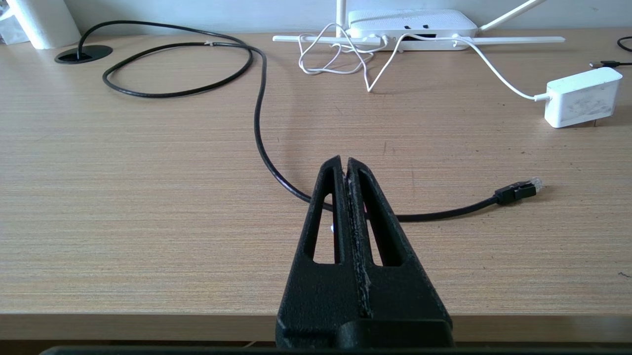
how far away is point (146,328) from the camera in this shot Roughly 220 millimetres.
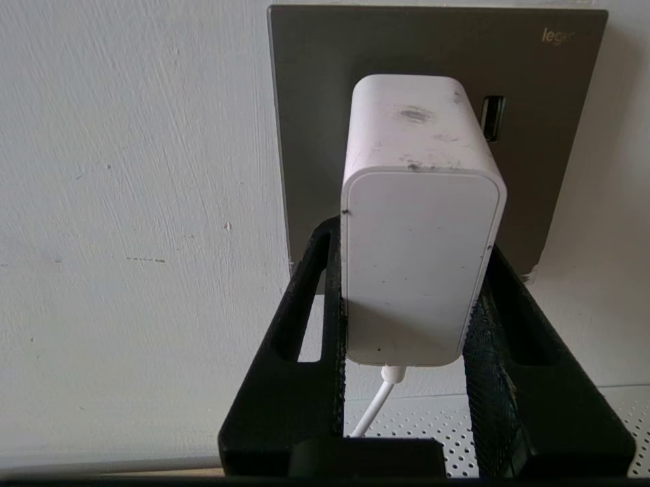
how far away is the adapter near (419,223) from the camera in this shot Roughly 86 millimetres.
